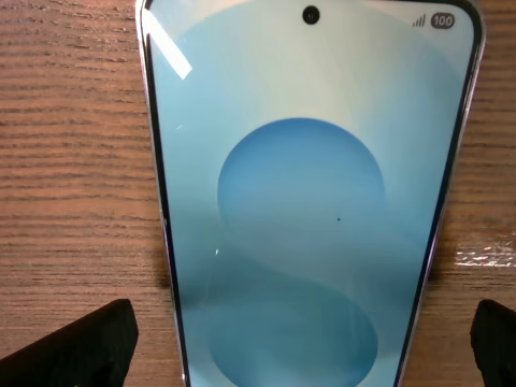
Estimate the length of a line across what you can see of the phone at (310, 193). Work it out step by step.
Physical span ≈ 7.4 cm
Endpoints: (159, 193), (445, 193)
Span in pixels = 445 - 159 = 286 px
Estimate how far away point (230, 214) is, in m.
0.091
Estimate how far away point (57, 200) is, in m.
0.095
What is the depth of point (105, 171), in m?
0.092
